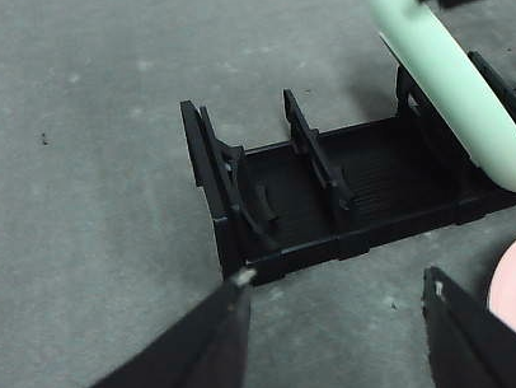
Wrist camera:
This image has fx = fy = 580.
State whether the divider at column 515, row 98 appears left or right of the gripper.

Right.

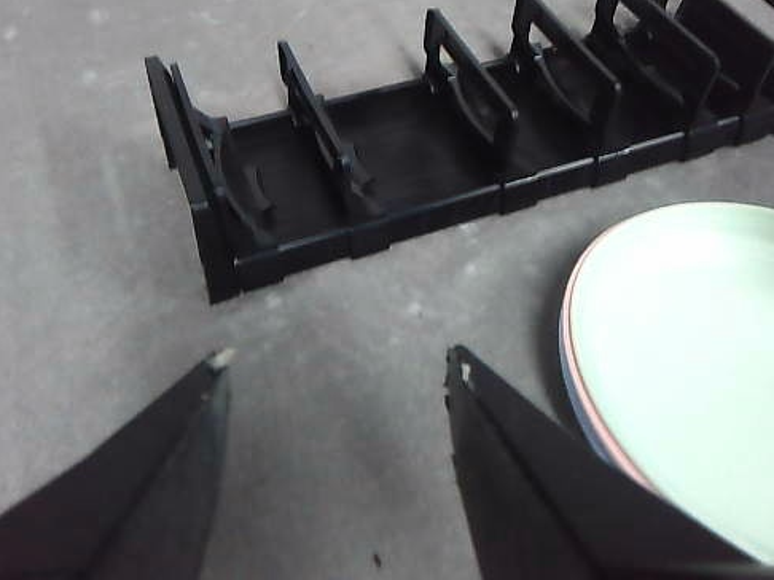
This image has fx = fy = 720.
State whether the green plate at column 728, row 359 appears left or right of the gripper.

Right.

